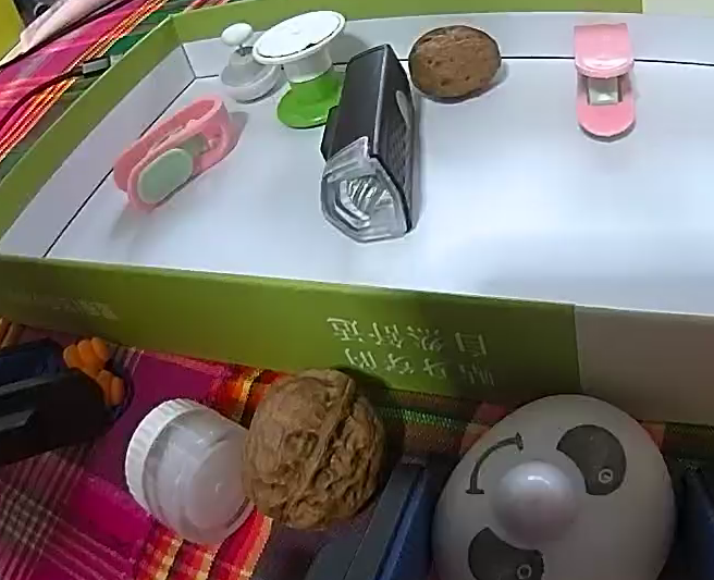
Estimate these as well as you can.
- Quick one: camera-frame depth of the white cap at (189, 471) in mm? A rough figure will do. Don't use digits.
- One hundred twenty-seven millimetres.
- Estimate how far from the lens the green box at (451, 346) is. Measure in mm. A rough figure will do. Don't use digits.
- One hundred twenty-six millimetres.
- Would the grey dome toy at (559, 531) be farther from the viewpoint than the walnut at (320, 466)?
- No.
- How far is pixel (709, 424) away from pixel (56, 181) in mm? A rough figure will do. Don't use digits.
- Two hundred thirty-three millimetres.
